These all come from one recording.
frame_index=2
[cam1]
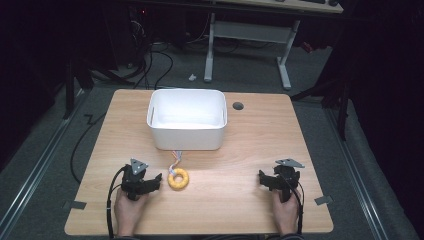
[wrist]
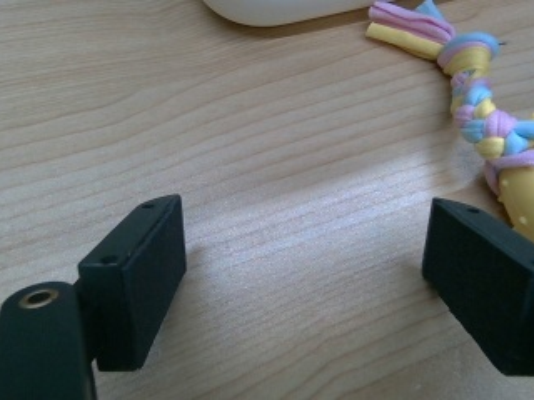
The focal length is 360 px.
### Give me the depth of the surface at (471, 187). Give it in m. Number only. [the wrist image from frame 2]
0.119

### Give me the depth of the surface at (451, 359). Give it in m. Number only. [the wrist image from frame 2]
0.093

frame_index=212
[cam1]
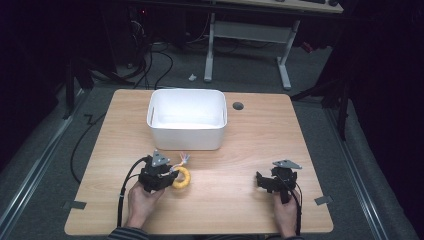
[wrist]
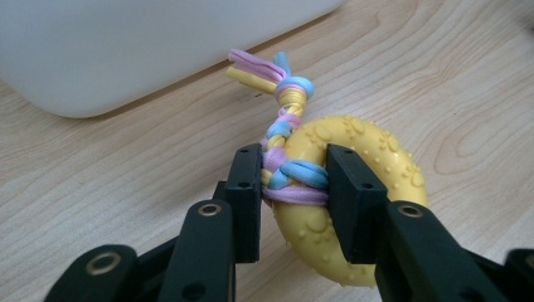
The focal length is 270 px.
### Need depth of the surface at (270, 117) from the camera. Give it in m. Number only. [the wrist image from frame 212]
0.179

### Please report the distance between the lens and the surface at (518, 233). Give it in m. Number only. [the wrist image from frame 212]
0.155

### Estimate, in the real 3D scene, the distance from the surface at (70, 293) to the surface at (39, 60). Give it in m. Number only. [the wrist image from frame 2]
0.127

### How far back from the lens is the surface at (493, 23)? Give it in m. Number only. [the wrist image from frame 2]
0.161

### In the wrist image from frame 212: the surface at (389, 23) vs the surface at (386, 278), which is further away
surface at (389, 23)

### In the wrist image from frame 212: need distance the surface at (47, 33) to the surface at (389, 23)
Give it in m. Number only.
0.236

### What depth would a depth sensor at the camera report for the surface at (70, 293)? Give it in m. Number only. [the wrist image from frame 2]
0.061

